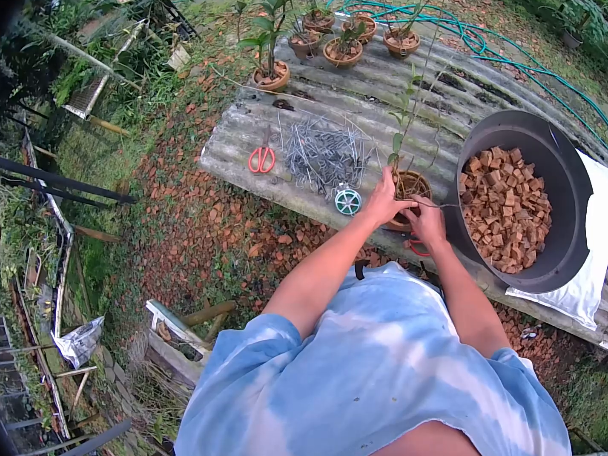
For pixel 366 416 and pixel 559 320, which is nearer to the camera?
pixel 366 416

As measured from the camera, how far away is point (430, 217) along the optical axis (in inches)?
21.30

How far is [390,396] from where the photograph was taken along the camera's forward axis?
17.5 centimetres

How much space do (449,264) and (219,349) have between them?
447mm

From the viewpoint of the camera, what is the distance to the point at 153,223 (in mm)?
1724

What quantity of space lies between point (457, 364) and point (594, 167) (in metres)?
1.00

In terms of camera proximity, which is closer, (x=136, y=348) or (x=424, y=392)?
(x=424, y=392)

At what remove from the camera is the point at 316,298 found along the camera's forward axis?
0.41 metres

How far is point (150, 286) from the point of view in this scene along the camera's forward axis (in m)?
1.67

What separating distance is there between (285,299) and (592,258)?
3.177ft

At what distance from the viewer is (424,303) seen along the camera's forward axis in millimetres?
380

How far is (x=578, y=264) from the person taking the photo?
38.5 cm

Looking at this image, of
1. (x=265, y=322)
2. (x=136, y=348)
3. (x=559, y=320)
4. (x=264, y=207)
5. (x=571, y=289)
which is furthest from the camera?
(x=264, y=207)

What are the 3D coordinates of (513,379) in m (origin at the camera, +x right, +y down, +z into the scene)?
(0.236, 0.181, 0.194)

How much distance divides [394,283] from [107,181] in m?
2.42

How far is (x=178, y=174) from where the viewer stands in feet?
5.59

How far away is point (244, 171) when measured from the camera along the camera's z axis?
95.6cm

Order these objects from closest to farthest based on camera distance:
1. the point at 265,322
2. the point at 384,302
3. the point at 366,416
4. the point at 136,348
the point at 366,416
the point at 265,322
the point at 384,302
the point at 136,348

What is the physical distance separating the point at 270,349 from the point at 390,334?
5.47 inches

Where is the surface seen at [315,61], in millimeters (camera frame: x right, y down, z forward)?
(18, -695, 939)

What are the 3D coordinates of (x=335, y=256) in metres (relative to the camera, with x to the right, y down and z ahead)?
(0.055, 0.050, 0.453)

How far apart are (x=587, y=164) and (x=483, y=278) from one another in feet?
2.04

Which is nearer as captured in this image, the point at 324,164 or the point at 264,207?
the point at 324,164
